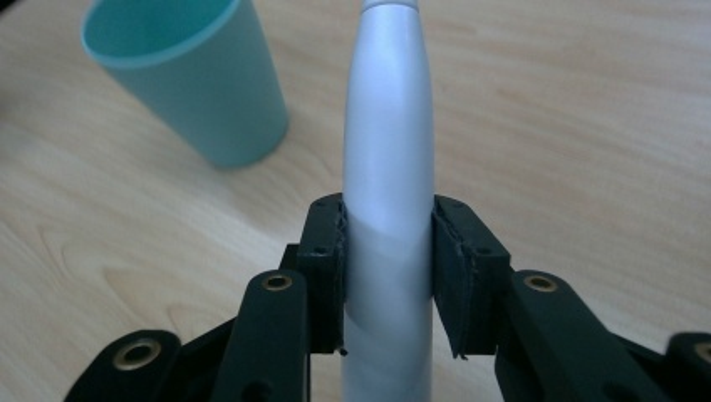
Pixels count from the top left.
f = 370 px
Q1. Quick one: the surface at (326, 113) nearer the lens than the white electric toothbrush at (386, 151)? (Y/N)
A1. N

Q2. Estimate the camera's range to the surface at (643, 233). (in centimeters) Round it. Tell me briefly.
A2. The z-distance from the camera to the surface at (643, 233) is 19 cm.

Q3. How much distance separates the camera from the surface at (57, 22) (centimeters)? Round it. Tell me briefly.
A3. The surface at (57, 22) lies at roughly 38 cm from the camera.

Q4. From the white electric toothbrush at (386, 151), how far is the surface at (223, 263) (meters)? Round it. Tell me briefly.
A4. The white electric toothbrush at (386, 151) and the surface at (223, 263) are 0.17 m apart.

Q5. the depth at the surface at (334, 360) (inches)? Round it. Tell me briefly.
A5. The z-distance from the camera to the surface at (334, 360) is 7 in.

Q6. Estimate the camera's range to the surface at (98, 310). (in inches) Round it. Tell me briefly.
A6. In this image, the depth of the surface at (98, 310) is roughly 9 in.

